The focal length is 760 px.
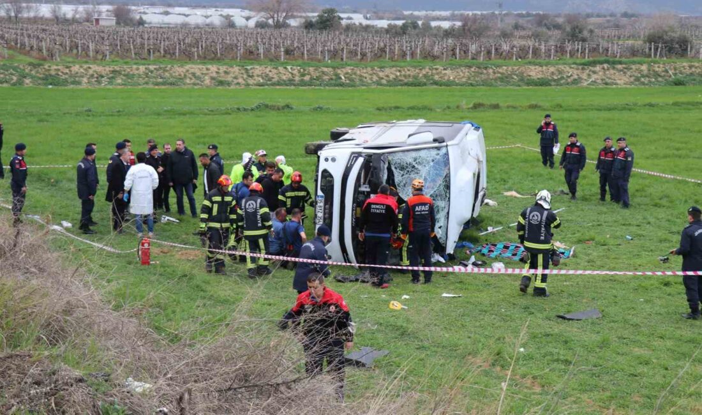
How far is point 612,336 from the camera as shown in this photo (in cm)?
973

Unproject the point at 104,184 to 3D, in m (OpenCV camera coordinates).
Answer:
(-6.50, -0.60, 20.05)

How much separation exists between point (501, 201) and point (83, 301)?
13.7m

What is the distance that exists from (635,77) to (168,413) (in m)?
61.0

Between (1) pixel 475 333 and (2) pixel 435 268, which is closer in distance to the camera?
(1) pixel 475 333

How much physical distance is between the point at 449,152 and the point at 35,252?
741cm

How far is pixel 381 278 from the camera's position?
1241cm

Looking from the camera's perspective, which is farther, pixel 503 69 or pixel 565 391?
pixel 503 69

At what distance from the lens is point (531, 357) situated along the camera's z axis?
353 inches

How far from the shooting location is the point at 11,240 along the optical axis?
364 inches

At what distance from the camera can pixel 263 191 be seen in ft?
49.7

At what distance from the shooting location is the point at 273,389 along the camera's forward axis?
6.32m

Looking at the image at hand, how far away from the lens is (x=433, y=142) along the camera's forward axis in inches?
546

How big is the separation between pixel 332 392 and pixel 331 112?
99.0 feet

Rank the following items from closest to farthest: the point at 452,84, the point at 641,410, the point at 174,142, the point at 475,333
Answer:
the point at 641,410 → the point at 475,333 → the point at 174,142 → the point at 452,84

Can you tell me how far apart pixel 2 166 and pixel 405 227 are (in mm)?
12394

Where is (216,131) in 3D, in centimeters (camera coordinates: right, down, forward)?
(-517, -292, 2912)

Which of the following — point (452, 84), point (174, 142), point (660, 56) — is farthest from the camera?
point (660, 56)

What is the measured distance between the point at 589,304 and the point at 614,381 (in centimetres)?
301

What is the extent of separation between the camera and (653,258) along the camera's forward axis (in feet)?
45.6

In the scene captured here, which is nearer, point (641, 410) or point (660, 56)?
point (641, 410)

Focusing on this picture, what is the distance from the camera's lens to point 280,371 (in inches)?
257

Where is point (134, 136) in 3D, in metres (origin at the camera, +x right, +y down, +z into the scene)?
(-7.84, -2.55, 27.52)
